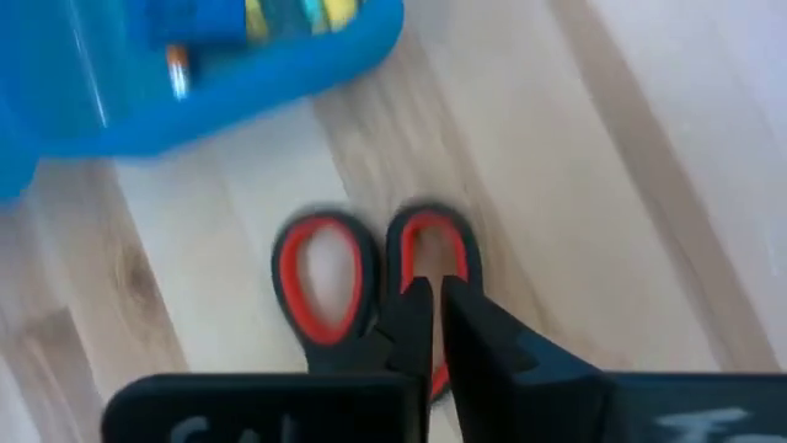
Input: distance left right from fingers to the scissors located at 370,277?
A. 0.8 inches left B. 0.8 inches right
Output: A.
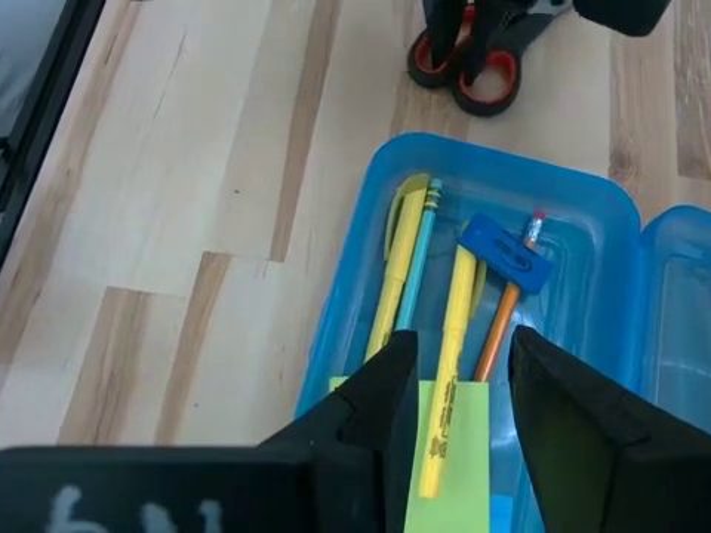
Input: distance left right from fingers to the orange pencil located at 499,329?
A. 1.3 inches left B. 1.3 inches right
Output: B.
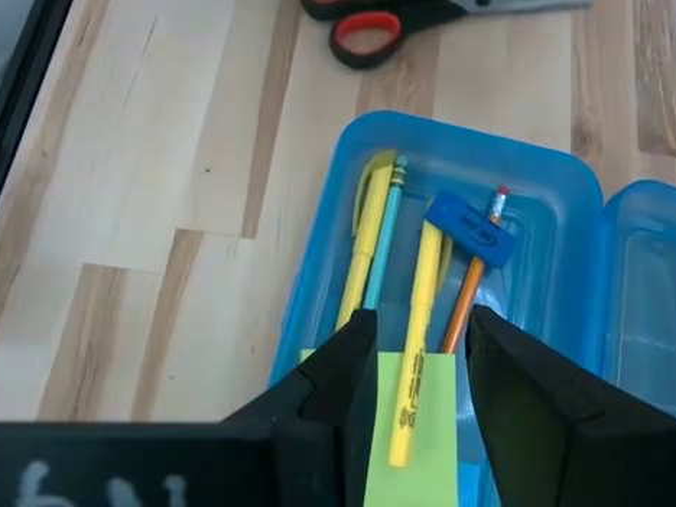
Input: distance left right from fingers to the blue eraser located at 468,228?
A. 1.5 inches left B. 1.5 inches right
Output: B.
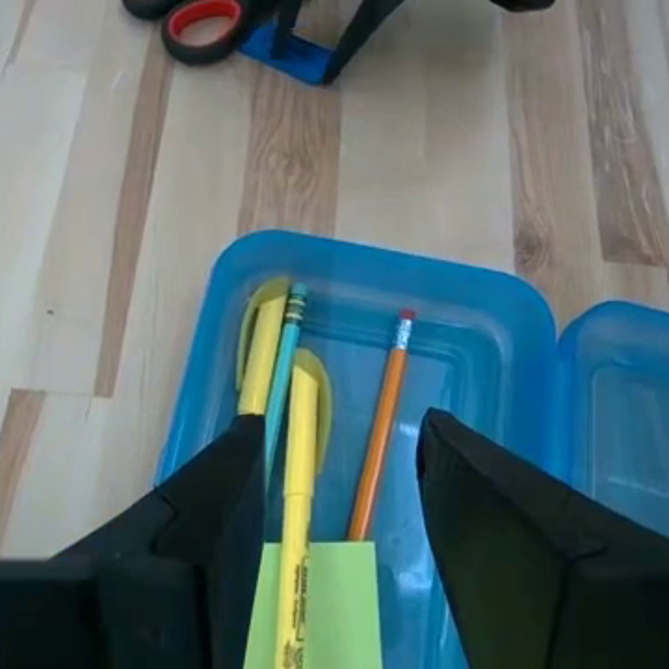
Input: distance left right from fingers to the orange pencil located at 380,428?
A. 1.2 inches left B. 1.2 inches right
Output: B.
